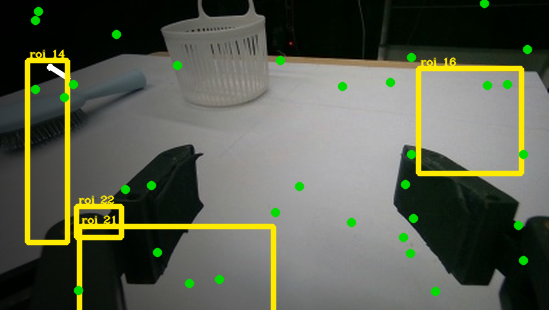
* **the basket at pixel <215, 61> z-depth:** 32.2 cm
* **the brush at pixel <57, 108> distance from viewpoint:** 32.6 cm
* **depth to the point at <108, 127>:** 34.9 cm
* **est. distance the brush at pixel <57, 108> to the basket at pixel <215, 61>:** 19.4 cm
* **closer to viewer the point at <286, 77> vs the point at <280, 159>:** the point at <280, 159>
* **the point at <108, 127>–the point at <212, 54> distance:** 16.0 cm
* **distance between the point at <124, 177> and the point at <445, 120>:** 31.7 cm
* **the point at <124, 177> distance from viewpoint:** 25.6 cm
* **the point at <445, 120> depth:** 28.5 cm
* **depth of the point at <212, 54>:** 31.8 cm
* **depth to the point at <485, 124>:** 27.2 cm
